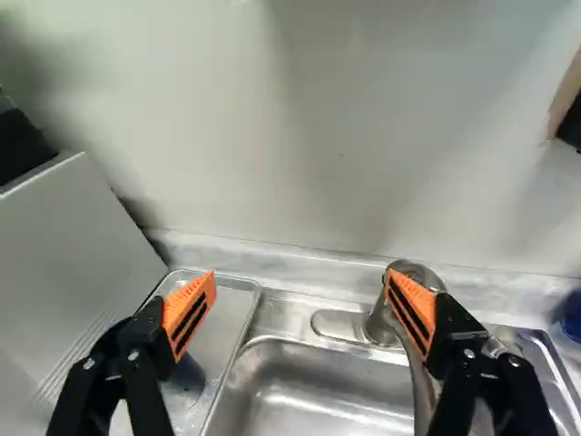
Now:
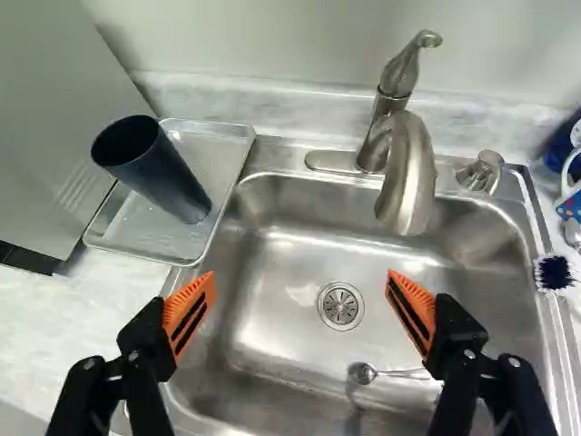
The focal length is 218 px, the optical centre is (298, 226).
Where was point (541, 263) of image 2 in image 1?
out of view
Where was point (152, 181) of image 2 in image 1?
hidden
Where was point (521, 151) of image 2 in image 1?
[535, 315]
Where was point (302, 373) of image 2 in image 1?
out of view
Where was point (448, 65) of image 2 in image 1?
[445, 246]
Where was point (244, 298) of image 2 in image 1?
out of view
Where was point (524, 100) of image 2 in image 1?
[525, 271]
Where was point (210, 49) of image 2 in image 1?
[227, 222]
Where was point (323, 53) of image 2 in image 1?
[328, 232]
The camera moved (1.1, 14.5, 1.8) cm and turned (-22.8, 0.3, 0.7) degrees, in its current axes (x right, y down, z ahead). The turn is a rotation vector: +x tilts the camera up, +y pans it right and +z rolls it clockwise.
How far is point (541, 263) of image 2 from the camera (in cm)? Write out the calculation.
In image 1: out of view, so can't triangulate
Depth ~ 32.0 cm
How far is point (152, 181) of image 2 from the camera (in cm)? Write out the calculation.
In image 1: hidden, so can't triangulate
Depth ~ 28.3 cm
